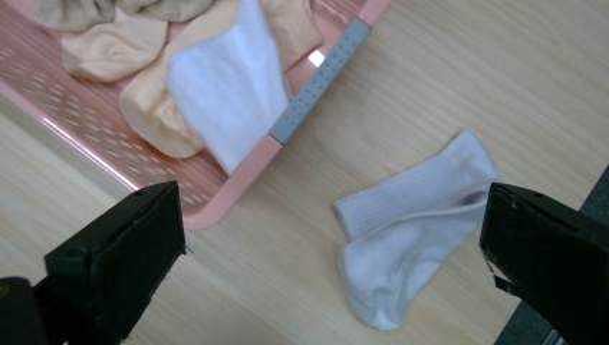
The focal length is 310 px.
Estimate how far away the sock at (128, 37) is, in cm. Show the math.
Physical size ≈ 8.0 cm
Edges: (67, 68), (162, 21)
Size in the image = √((162 - 67)² + (68 - 21)²) = 106 px
Depth = focal length · physical size / size in the image = 310 · 8.0 / 106 = 23.4 cm
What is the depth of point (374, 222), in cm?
24.0
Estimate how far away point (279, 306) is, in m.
0.236
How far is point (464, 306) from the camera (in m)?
0.238
